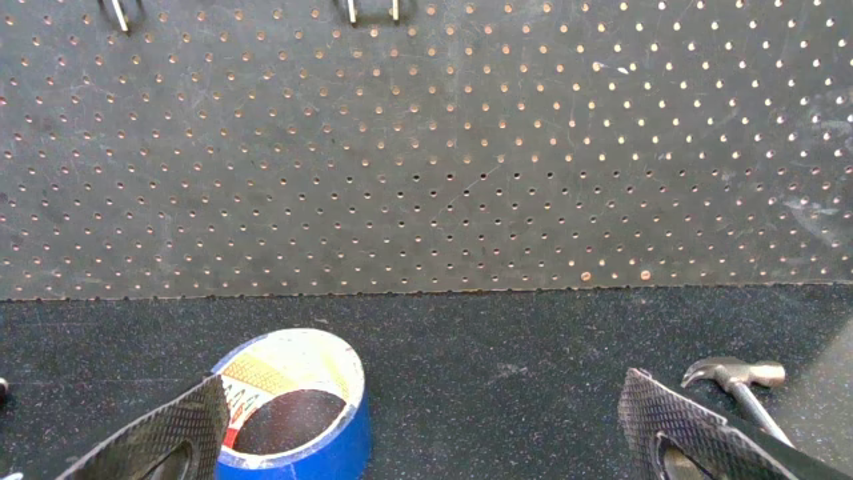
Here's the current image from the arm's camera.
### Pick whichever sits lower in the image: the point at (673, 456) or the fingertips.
The point at (673, 456) is lower in the image.

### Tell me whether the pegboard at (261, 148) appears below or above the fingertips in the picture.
The pegboard at (261, 148) appears above the fingertips in the picture.

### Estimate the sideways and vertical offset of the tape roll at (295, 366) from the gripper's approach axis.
The alignment correction needed for the tape roll at (295, 366) in the gripper frame is 88 mm to the left and 132 mm down.

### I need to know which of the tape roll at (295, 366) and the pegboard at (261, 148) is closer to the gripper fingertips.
Of the tape roll at (295, 366) and the pegboard at (261, 148), the one with less distance to the fingertips is the tape roll.

